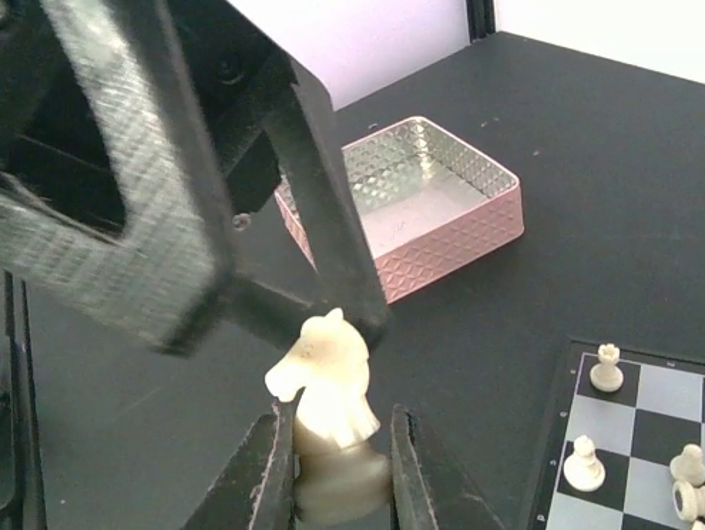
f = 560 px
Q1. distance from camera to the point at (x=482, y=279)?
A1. The depth is 45 centimeters.

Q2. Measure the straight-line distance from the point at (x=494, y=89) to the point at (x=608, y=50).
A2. Estimated: 16 centimeters.

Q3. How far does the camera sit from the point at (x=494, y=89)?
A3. The point at (x=494, y=89) sits about 68 centimeters away.

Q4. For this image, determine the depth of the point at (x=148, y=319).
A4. Somewhere near 7 centimeters.

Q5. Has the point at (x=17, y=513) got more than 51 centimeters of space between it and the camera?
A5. No

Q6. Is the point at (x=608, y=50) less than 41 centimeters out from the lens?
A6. No

